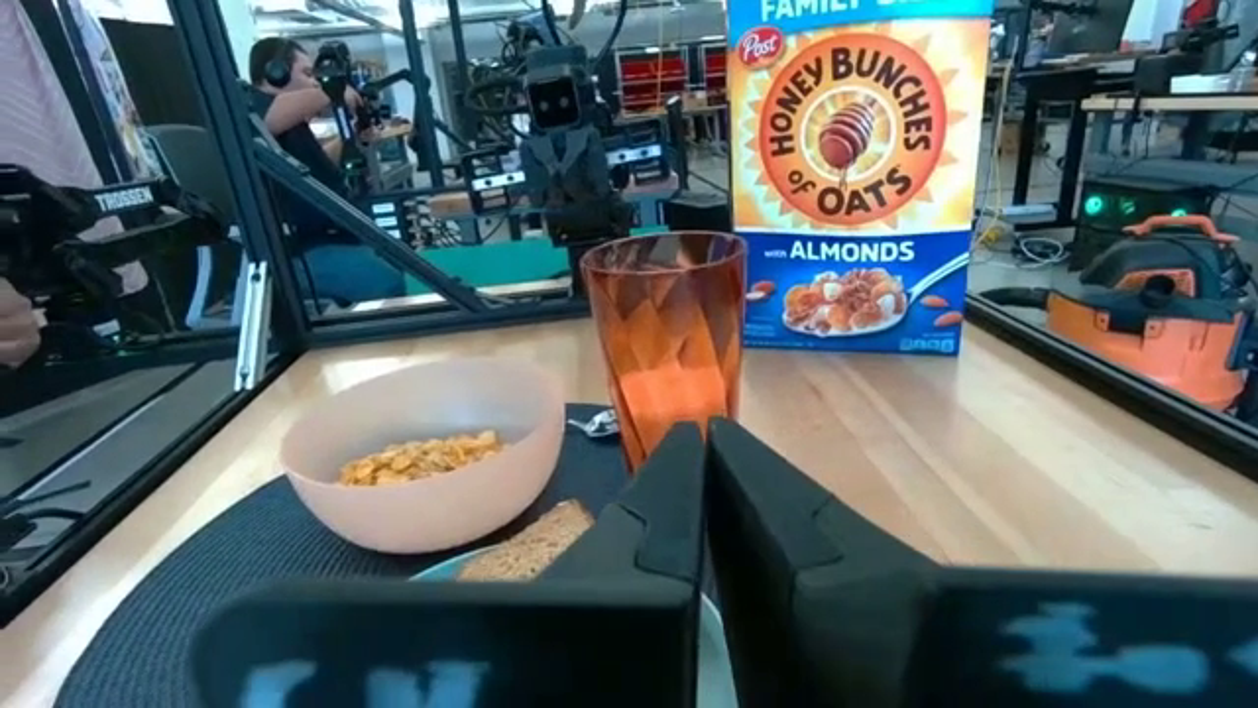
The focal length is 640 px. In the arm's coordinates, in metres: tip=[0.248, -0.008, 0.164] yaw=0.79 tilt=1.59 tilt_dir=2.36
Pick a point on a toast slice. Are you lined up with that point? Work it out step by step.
Toast slice: pixel (517, 559)
Going straight down, the gripper lands: below the image
Error right in the image ≈ -0.077 m
Error up in the image ≈ 0.166 m
Image right, in the arm's axes = (cos(yaw), sin(yaw)) = (cos(0.79), sin(0.79)) = (0.704, 0.710)
Image up, in the arm's axes = (-sin(yaw), cos(yaw)) = (-0.710, 0.704)
Move = error right × image right + error up × image up = -0.077 × (0.704, 0.710) + 0.166 × (-0.710, 0.704) = (-0.172, 0.062) m
New position = tip + move = (0.248, -0.008) + (-0.172, 0.062) = (0.076, 0.054) m
Length of the move = √((-0.172)² + 0.062²) = 0.183 m
Lined up (within 0.02 m)? 0.183 ≥ 0.02, so no
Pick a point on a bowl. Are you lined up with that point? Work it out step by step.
Bowl: pixel (453, 396)
Going straight down, the gripper lands: below the image
Error right in the image ≈ -0.153 m
Error up in the image ≈ 0.346 m
Image right, in the arm's axes = (cos(yaw), sin(yaw)) = (cos(0.79), sin(0.79)) = (0.704, 0.710)
Image up, in the arm's axes = (-sin(yaw), cos(yaw)) = (-0.710, 0.704)
Move = error right × image right + error up × image up = -0.153 × (0.704, 0.710) + 0.346 × (-0.710, 0.704) = (-0.353, 0.135) m
New position = tip + move = (0.248, -0.008) + (-0.353, 0.135) = (-0.105, 0.127) m
Length of the move = √((-0.353)² + 0.135²) = 0.378 m
Lined up (within 0.02 m)? 0.378 ≥ 0.02, so no
